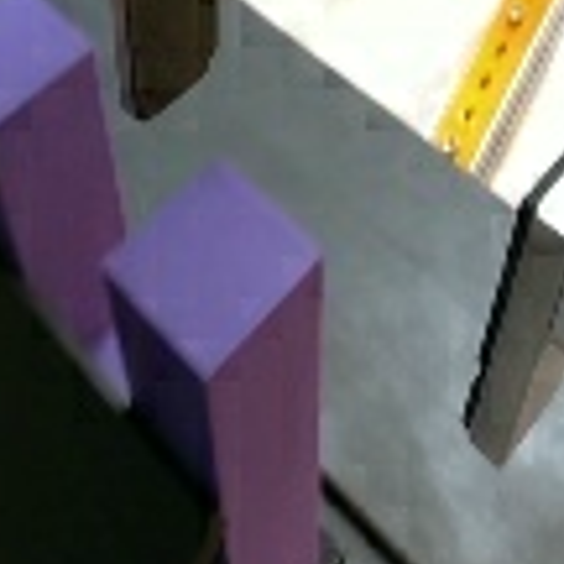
<question>How far from the camera would you say the surface at (279,216) is in centimeters?</question>
<answer>15.8 centimetres</answer>
<question>Range to the surface at (211,524) in centimeters?</question>
<answer>16.1 centimetres</answer>
<question>is the surface at (446,456) nearer to camera compared to the surface at (13,456)</question>
<answer>nope</answer>
<question>Work out whether the surface at (237,352) or the surface at (389,456) is the more distant one.</question>
<answer>the surface at (389,456)</answer>
